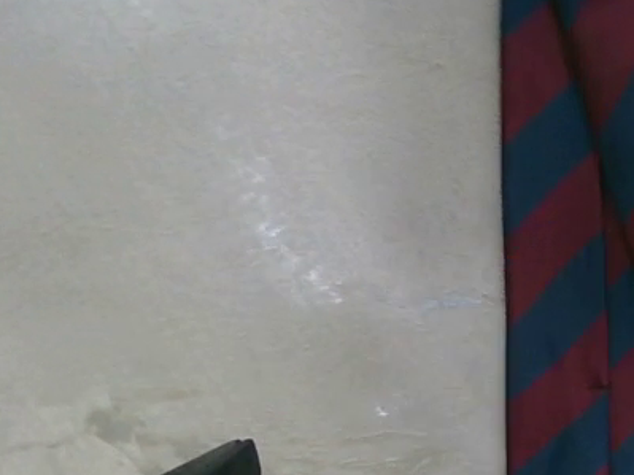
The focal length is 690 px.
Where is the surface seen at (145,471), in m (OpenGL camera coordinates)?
(-0.061, -0.086, -0.266)

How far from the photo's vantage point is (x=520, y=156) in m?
0.201

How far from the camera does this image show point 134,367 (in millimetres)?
253

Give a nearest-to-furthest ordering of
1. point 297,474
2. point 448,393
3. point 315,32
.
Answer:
point 315,32, point 448,393, point 297,474

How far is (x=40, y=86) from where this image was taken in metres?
0.229

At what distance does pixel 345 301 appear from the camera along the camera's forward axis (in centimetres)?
22.9

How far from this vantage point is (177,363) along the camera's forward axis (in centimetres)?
24.9

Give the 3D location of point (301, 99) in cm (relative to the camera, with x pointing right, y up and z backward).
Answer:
(-0.3, 4.1, -21.3)

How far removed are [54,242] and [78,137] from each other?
0.120 feet

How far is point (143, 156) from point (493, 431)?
0.476 ft

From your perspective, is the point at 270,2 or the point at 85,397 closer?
the point at 270,2

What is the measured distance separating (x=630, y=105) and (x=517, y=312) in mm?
73

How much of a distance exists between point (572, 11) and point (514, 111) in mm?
32

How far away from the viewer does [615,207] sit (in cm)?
19.8

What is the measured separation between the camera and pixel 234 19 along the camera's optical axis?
0.691ft

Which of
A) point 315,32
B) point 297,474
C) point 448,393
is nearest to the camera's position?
point 315,32

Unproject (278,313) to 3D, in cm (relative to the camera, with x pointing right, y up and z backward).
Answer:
(-1.1, -2.5, -23.5)

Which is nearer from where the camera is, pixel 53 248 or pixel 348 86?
pixel 348 86

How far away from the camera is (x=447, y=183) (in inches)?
8.27

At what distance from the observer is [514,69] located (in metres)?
0.195

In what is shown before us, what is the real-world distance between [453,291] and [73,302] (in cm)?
12.7

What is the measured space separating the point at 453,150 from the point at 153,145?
0.301 feet

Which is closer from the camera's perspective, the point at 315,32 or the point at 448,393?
the point at 315,32
